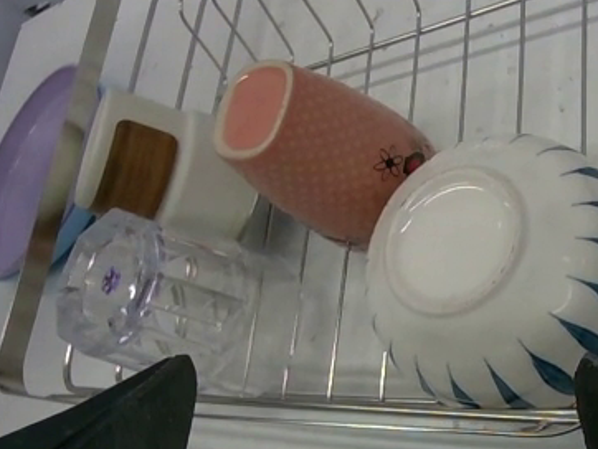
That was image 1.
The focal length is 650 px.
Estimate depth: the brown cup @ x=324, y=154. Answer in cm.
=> about 25.7 cm
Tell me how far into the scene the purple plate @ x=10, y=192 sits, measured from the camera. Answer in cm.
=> about 65.1 cm
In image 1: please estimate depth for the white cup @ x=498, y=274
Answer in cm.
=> about 20.3 cm
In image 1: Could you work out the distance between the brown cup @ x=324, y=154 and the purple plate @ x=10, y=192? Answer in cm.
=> about 48.2 cm
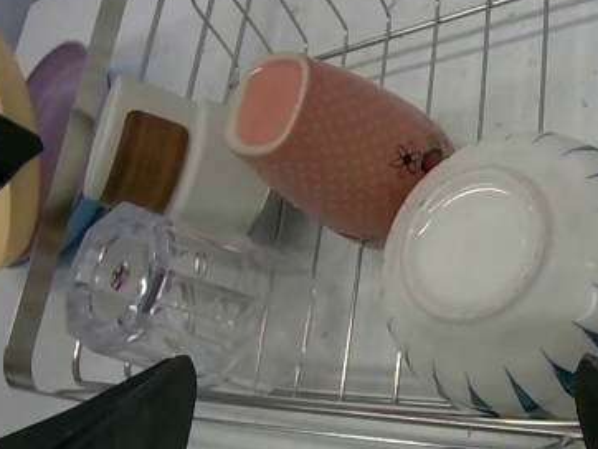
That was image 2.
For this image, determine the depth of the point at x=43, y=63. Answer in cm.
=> about 66.1 cm
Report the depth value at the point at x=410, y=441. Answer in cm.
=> about 28.5 cm
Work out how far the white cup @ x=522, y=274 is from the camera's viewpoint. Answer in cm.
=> about 19.5 cm
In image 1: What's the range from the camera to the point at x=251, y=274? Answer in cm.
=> about 31.8 cm
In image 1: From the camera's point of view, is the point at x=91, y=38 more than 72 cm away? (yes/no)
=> no
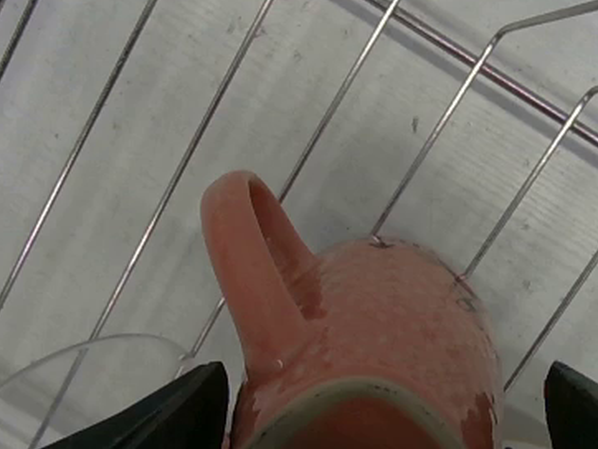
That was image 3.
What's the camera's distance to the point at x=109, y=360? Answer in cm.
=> about 23.9 cm
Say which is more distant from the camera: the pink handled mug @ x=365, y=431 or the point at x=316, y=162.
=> the point at x=316, y=162
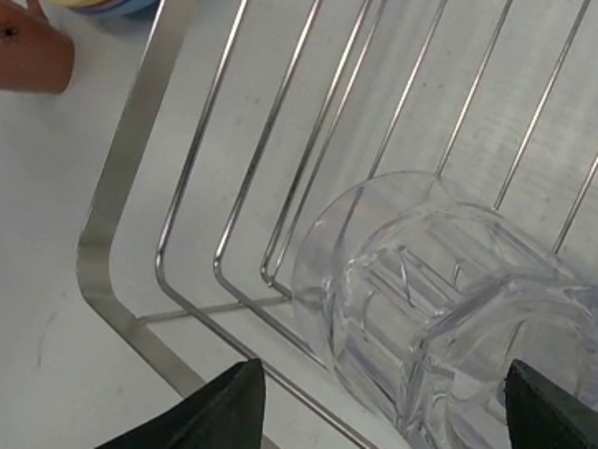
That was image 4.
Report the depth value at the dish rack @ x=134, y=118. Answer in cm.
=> about 25.8 cm
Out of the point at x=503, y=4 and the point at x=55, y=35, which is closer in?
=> the point at x=503, y=4
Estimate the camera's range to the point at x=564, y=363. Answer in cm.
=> about 15.9 cm
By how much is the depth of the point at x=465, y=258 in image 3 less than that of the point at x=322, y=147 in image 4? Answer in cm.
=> 12.0 cm
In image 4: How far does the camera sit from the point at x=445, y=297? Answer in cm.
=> about 16.2 cm
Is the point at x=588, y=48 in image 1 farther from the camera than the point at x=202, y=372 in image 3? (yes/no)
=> yes
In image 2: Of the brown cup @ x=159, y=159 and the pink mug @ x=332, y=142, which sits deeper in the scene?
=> the brown cup
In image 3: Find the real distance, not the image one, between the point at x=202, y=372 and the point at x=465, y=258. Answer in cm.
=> about 11.4 cm
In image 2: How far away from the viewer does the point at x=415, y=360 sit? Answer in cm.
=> about 22.6 cm
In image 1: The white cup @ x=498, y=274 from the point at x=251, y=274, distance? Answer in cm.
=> about 14.4 cm
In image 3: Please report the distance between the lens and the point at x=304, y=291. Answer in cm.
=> about 14.0 cm
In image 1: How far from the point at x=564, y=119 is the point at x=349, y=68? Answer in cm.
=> about 15.5 cm
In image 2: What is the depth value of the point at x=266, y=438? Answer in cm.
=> about 34.9 cm
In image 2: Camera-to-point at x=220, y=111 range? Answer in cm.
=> about 34.3 cm
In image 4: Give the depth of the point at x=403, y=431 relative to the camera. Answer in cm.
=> about 16.0 cm
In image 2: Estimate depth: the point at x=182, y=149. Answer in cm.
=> about 32.9 cm
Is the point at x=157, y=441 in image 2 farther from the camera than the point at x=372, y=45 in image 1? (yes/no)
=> no
